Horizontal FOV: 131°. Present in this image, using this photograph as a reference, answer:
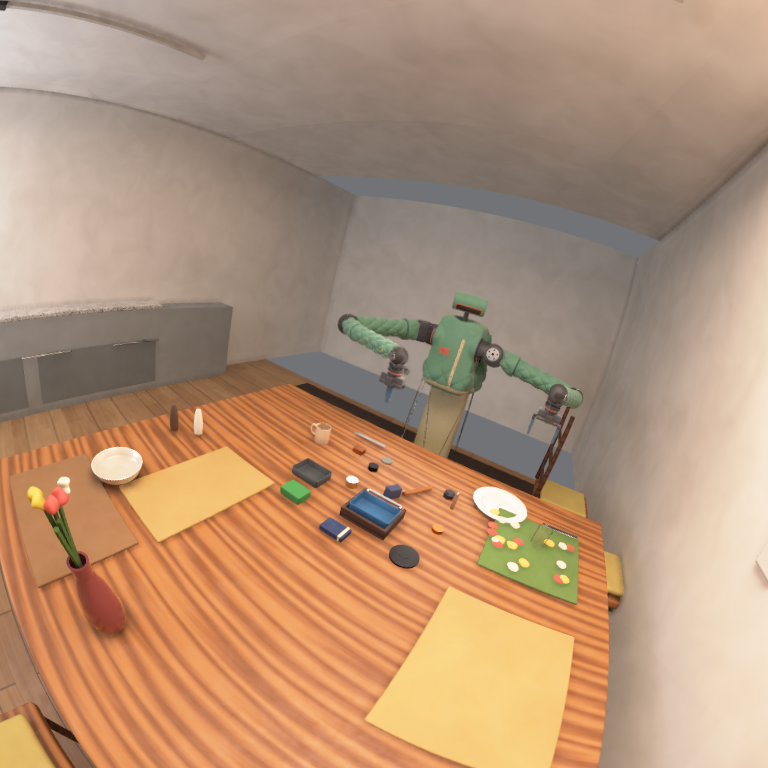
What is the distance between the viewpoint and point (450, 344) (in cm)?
198.6

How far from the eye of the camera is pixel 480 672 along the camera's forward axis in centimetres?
58.7

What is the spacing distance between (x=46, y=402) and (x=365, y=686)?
334.5 cm

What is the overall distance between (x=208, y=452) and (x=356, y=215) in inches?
198.07

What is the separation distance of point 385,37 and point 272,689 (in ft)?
8.125

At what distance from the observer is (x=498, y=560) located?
1005 mm

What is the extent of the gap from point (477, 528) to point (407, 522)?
28.5 cm

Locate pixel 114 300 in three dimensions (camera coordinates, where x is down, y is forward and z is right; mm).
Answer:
(-832, 2515, -2685)

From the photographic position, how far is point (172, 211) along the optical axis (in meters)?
2.690

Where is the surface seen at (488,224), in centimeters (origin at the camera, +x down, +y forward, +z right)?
(-224.4, 420.1, 147.0)

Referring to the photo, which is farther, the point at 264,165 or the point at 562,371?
the point at 562,371

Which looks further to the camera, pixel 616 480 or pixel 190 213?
pixel 190 213

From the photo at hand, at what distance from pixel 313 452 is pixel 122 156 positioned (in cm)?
325.6

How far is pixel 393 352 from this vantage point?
142.2 cm

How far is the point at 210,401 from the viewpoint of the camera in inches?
123.76

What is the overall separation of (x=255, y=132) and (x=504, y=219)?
3.363 meters

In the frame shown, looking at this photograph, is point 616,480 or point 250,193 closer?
point 616,480

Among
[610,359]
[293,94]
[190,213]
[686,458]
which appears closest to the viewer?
[686,458]

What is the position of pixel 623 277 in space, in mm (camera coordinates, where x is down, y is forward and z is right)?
(-1391, 3452, 3127)

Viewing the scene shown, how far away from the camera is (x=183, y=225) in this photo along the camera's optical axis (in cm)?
287.9

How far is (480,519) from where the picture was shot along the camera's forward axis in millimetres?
1237

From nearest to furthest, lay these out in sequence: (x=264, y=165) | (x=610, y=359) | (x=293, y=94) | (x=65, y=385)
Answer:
(x=293, y=94) < (x=65, y=385) < (x=264, y=165) < (x=610, y=359)

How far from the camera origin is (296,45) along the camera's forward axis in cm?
116.0
